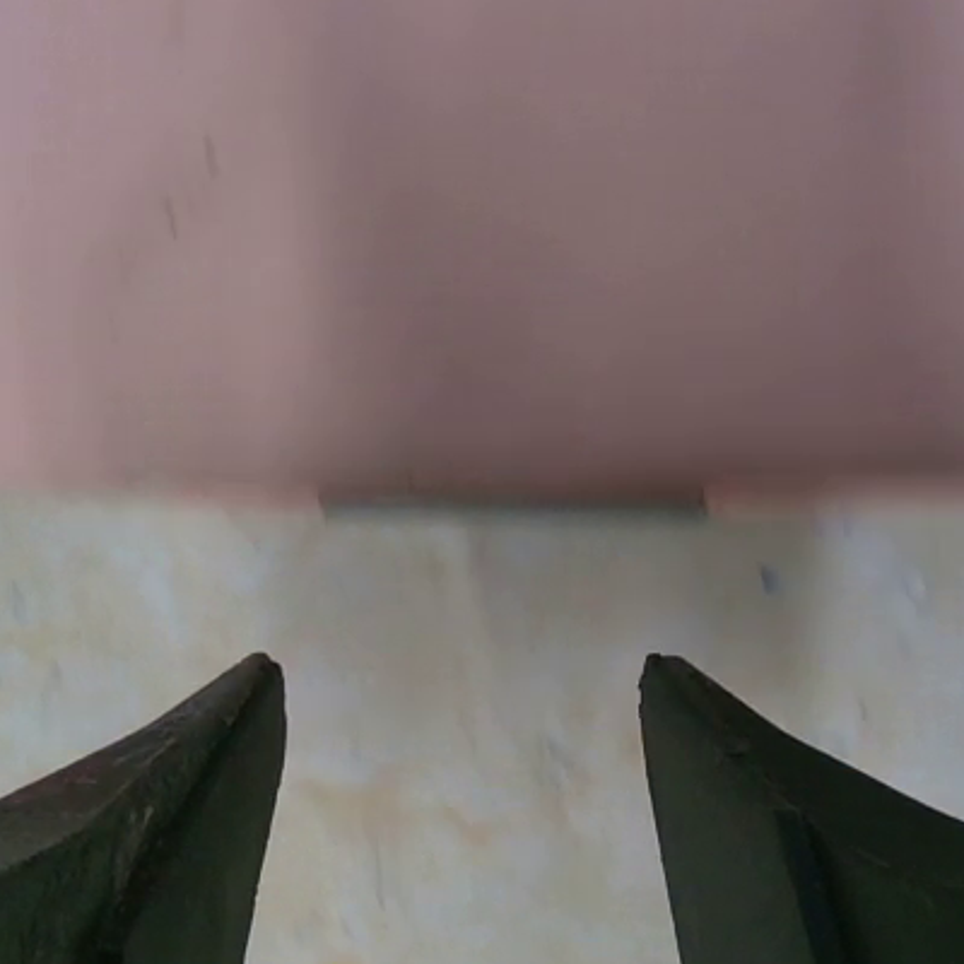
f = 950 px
Distance from the fingertips to the pink container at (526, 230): 68 millimeters.
